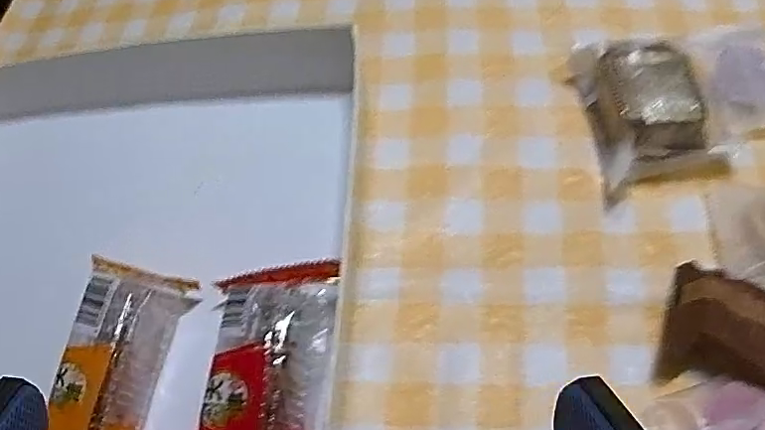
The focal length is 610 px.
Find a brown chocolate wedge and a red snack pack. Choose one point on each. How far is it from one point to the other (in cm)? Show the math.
Brown chocolate wedge: pixel (741, 335), depth ≈ 20.7 cm
Red snack pack: pixel (265, 417), depth ≈ 23.5 cm
Difference in the image plane ≈ 20.6 cm
Depth difference = 23.5 − 20.7 = 2.8 cm
Total distance = √(difference in the image plane² + depth difference²) = √(20.6² + 2.8²) = 20.8 cm
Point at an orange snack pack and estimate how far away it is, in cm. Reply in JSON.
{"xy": [108, 399], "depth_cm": 25.7}
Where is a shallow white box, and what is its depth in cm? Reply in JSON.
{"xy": [150, 57], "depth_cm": 35.5}
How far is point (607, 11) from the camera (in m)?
0.334
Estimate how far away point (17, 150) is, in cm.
39.8
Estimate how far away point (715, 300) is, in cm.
22.1
